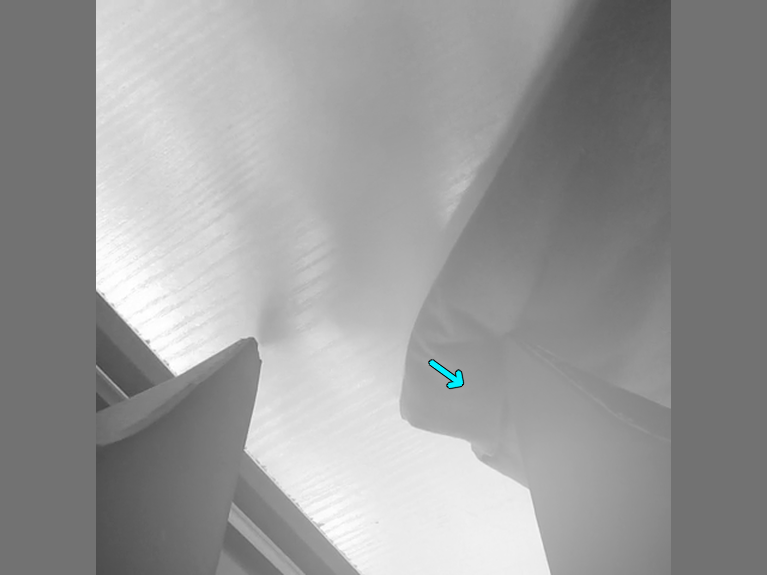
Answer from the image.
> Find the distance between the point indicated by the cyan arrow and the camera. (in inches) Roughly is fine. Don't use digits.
six inches
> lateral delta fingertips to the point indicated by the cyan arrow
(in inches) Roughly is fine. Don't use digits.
right by one inch
